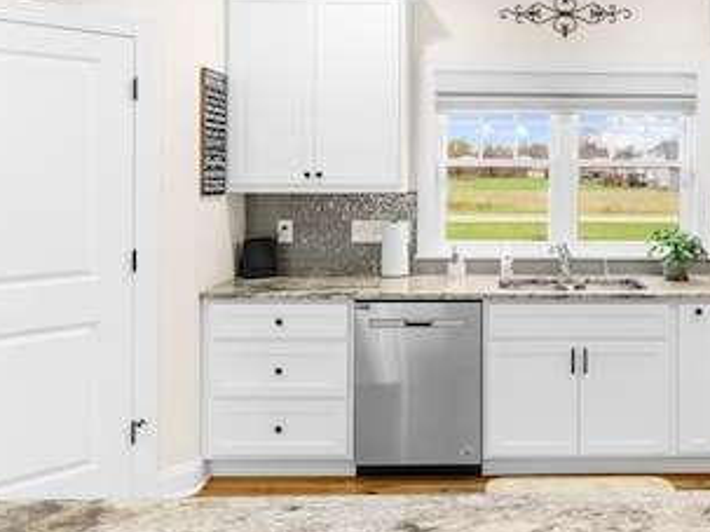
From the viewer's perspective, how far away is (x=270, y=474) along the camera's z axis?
3948 mm

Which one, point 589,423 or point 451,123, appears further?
point 451,123

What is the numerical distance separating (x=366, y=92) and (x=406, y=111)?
239 millimetres

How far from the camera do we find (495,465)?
146 inches

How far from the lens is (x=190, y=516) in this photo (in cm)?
133

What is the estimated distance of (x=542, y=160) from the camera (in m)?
4.20

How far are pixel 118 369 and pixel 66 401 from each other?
22cm

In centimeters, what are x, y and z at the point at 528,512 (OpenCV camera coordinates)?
(28, 40, 122)

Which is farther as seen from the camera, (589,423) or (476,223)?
(476,223)

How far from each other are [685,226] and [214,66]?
2736 mm

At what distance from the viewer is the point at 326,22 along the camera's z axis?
387cm

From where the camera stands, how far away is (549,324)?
3556 mm

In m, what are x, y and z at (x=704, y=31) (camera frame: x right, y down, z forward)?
(1.97, -1.33, 3.85)

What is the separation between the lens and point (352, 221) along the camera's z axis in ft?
14.0

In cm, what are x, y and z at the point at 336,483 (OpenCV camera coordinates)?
(-6, 104, 381)

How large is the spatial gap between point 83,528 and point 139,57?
258 centimetres

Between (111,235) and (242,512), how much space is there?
2389 millimetres

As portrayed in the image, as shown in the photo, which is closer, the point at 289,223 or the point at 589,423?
the point at 589,423

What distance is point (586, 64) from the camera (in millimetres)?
3974

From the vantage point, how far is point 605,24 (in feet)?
13.0

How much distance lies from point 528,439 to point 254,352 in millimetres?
1387
